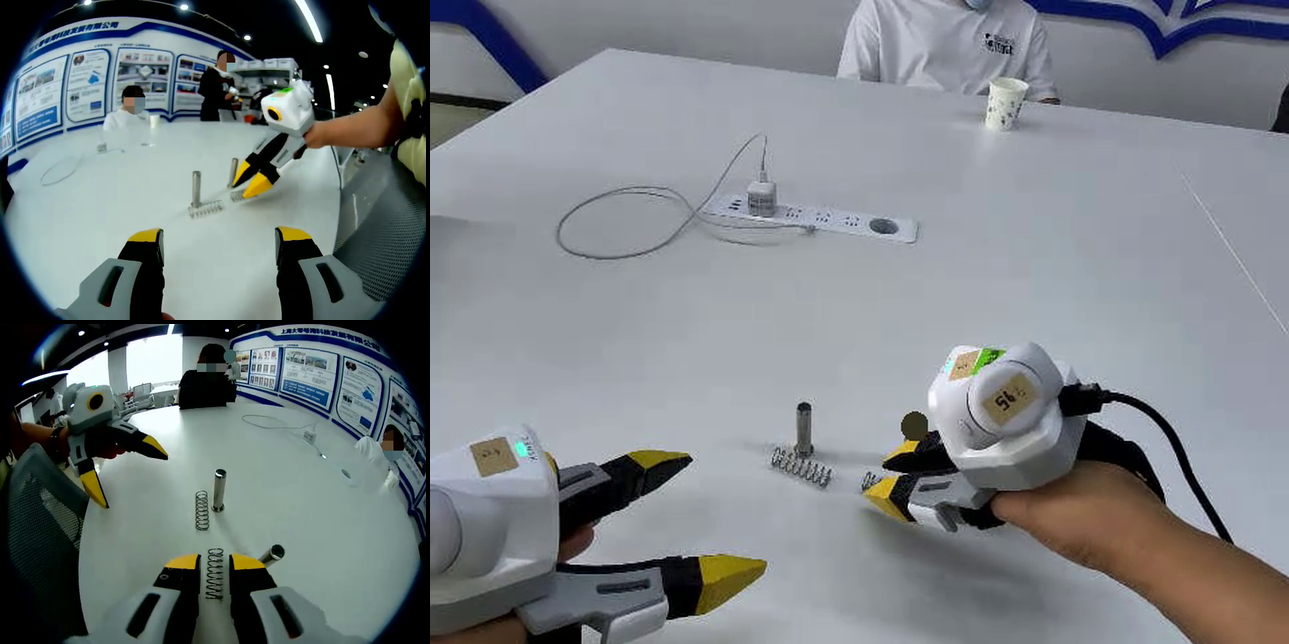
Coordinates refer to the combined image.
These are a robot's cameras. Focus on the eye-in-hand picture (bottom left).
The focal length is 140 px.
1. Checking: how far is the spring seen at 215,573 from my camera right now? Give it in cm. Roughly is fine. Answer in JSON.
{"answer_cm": 12}
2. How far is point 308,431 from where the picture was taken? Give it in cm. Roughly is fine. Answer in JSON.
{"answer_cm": 35}
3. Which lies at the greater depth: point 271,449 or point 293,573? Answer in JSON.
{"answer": "point 271,449"}
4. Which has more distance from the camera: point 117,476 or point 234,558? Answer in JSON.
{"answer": "point 117,476"}
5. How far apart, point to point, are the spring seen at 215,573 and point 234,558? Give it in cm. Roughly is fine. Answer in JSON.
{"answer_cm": 4}
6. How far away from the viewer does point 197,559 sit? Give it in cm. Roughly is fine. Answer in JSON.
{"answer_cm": 10}
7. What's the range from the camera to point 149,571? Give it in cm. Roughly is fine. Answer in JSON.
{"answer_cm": 11}
